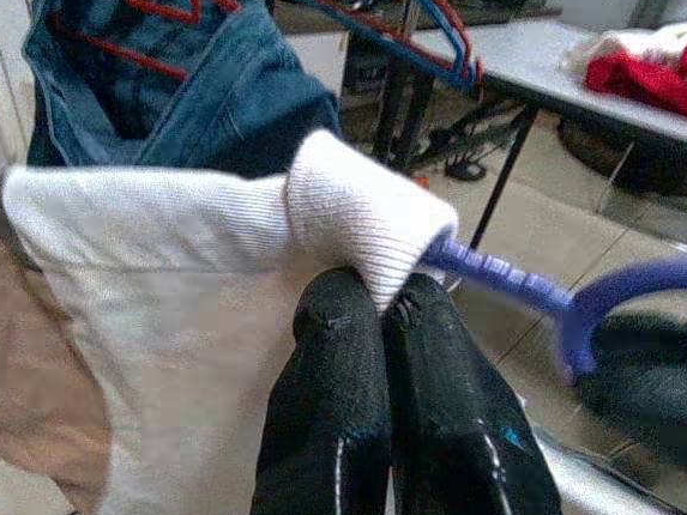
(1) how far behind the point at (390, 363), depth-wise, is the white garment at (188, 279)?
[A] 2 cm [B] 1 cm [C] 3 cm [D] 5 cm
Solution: D
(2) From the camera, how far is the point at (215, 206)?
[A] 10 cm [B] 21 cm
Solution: A
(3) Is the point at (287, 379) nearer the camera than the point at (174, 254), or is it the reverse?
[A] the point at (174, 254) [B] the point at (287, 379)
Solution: B
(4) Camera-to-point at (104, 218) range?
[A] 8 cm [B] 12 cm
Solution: B
